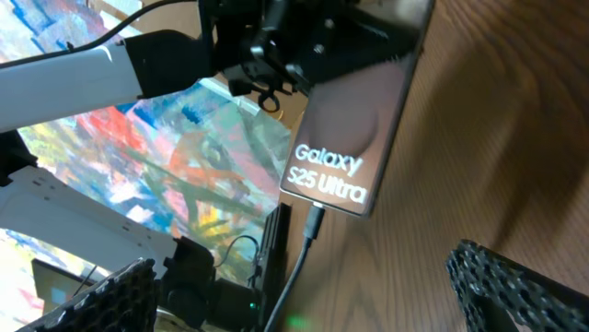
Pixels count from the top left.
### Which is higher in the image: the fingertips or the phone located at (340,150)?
In the image, the phone located at (340,150) appears higher than the fingertips.

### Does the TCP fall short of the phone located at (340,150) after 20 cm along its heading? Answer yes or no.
No

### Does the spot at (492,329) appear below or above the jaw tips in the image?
The spot at (492,329) appears below the jaw tips in the image.

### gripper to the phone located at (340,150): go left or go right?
Going by the photo, right.

